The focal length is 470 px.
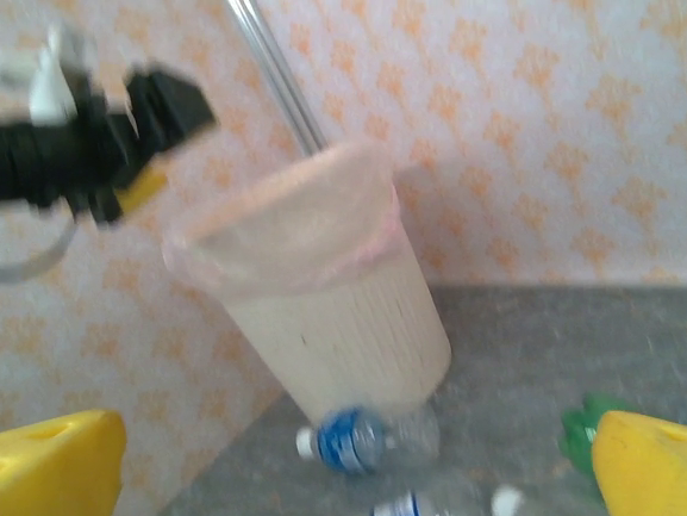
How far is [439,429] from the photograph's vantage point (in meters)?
0.504

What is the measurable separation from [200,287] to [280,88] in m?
0.457

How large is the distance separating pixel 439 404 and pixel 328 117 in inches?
21.03

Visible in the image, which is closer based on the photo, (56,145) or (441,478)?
(56,145)

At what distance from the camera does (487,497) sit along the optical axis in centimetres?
40.3

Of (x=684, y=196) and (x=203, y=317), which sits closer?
(x=684, y=196)

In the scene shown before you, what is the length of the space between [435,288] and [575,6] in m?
0.459

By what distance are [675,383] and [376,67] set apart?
0.559 metres

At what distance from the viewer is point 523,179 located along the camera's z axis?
0.635m

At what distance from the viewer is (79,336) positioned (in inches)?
25.23

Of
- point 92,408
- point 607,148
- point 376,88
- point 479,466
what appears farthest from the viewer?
point 376,88

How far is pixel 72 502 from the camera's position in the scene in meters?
0.079

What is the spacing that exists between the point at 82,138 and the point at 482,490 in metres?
0.431

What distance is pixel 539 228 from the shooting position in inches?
25.83

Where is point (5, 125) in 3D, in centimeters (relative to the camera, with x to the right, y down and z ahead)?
(-21.2, -8.3, 29.7)

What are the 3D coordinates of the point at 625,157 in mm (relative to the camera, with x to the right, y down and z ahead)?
(330, -117, 529)

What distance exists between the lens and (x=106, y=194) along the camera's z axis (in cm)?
35.1

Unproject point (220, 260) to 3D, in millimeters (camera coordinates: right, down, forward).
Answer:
(-121, 2, 466)

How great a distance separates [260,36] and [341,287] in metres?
0.542

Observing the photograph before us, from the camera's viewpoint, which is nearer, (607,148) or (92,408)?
(607,148)

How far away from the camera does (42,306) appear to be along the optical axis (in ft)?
2.025

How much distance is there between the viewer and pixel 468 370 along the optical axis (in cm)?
56.9

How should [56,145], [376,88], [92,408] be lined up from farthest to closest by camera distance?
[376,88] > [92,408] > [56,145]
